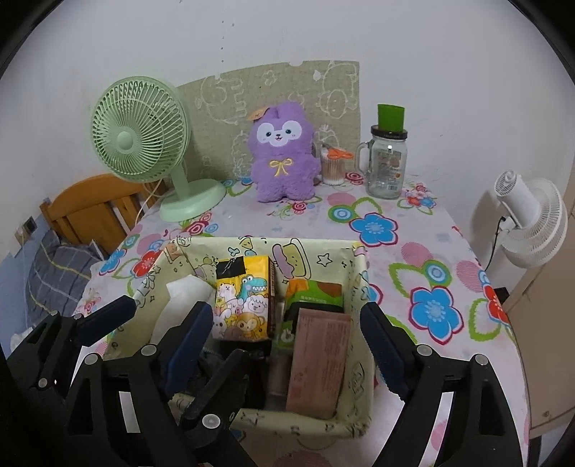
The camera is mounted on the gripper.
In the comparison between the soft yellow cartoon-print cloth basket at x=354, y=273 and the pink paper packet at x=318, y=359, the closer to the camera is the pink paper packet.
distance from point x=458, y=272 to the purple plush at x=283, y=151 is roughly 0.368 metres
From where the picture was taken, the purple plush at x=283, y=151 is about 0.394 metres away.
